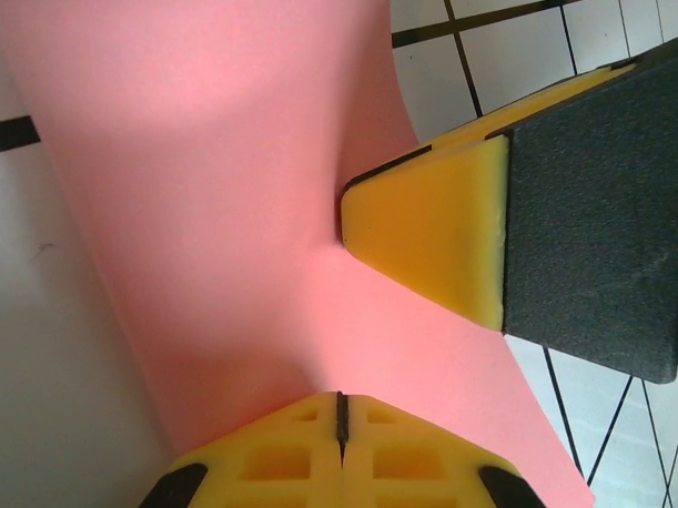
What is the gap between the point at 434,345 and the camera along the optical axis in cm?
12.5

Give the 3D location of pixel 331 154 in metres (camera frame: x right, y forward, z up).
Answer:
(-0.002, 0.100, 0.023)

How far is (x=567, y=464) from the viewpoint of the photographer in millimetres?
181

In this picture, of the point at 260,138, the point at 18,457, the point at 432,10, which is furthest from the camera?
the point at 432,10

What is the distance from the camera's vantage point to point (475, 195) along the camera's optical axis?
7.5 centimetres

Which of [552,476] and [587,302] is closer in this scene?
[587,302]

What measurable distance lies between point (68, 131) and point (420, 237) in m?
0.062

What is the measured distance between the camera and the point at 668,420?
292 mm

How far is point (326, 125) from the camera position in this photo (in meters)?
0.100

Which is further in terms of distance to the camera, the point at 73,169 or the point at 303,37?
the point at 303,37

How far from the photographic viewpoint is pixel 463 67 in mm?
145

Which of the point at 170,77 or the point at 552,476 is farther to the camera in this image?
the point at 552,476

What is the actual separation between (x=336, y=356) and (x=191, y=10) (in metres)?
0.073

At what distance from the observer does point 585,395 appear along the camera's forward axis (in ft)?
0.655

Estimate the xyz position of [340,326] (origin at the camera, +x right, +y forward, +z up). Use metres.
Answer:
(0.000, 0.100, -0.017)

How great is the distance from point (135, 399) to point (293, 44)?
2.95 inches

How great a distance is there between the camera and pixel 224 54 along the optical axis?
0.079 meters

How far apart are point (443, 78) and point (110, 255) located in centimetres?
11.1

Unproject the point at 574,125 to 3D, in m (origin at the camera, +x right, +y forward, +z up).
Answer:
(0.037, 0.069, 0.020)

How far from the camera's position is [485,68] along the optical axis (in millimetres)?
154

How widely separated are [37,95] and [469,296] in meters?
0.077

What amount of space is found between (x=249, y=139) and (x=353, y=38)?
46mm

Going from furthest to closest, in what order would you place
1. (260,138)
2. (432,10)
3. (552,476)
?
(552,476)
(432,10)
(260,138)
